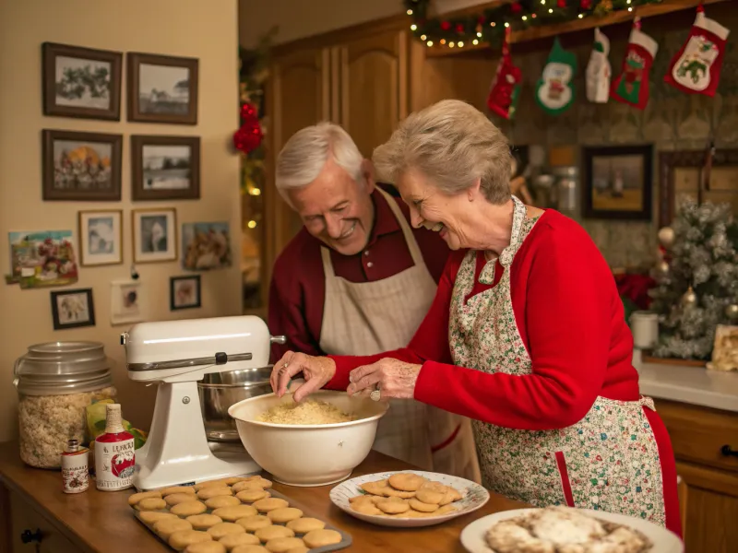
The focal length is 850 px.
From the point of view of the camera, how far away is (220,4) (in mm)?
2533

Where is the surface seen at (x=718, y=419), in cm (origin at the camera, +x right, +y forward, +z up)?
(100, 243, -41)

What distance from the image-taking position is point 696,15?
2.89 meters

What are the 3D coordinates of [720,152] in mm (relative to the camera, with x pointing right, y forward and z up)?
(1271, 3059, 448)

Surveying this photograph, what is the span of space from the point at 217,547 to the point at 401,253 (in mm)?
1082

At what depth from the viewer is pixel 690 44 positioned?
8.96 feet

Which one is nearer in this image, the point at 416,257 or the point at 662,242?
the point at 416,257

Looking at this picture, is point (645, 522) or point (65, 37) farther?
point (65, 37)

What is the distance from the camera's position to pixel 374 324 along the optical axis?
2225 millimetres

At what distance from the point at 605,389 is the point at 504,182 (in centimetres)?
45

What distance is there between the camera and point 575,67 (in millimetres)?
3266

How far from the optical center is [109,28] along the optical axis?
7.64 feet

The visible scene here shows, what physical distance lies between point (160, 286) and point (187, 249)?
0.46 ft

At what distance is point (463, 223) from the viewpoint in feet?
5.50

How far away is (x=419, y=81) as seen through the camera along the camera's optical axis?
12.2 ft

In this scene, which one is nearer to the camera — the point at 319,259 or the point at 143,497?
the point at 143,497

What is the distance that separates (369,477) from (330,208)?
2.31ft

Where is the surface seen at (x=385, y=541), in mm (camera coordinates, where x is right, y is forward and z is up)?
(27, 1417, -444)

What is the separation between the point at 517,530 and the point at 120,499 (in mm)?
815

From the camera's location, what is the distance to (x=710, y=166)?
308 cm

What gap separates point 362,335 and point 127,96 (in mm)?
949

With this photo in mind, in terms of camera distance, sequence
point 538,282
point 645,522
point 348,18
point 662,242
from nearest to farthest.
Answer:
point 645,522
point 538,282
point 662,242
point 348,18

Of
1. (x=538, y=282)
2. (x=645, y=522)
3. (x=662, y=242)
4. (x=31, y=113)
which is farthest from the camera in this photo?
(x=662, y=242)
